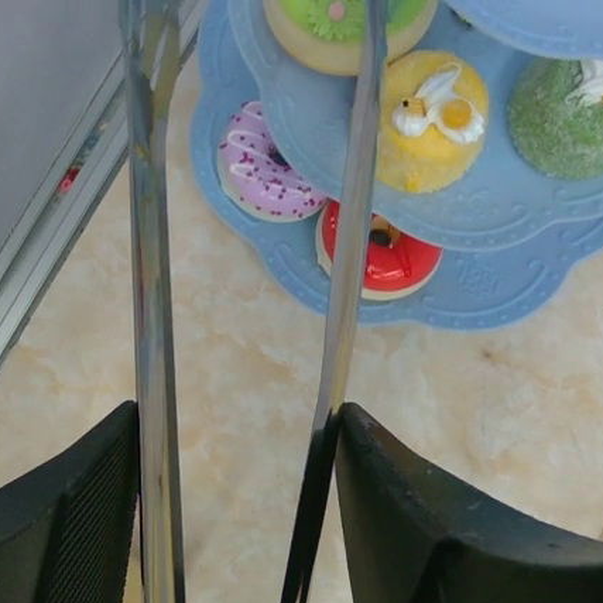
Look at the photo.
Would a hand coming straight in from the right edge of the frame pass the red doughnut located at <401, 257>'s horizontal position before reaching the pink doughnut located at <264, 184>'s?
yes

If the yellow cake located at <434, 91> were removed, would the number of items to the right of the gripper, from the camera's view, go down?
yes

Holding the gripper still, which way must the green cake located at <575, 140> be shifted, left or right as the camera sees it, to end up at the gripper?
left

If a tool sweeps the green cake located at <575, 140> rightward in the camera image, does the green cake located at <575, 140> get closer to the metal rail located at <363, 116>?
no

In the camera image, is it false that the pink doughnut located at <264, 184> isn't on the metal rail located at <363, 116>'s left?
yes

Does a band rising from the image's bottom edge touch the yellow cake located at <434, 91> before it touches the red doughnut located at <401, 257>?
no

